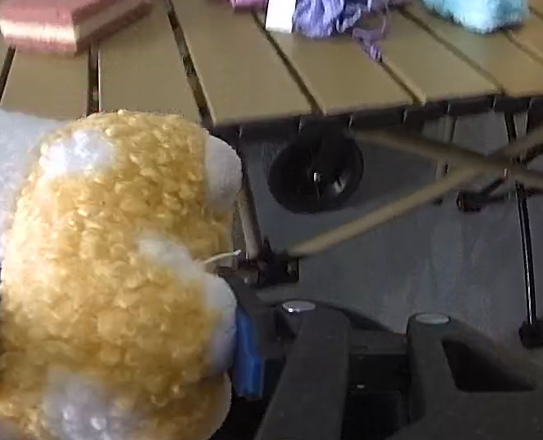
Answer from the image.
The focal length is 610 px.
In this image, the depth of the spot at 3,409 is roughly 11 centimeters.
The depth at the spot at 517,63 is 39 centimeters.
Going straight from the spot at 298,363 to the spot at 204,241 covers 6 centimeters.
Ranking the spot at 162,393 and the spot at 395,62 by depth, the farther comes out as the spot at 395,62.
Given the spot at 177,196 and the spot at 298,363, the farther one from the lens is the spot at 177,196.
Measured in 3D, the distance from the spot at 162,393 to the spot at 177,196 is 5 centimeters.
The camera is separated from the spot at 204,241 by 14 centimeters.
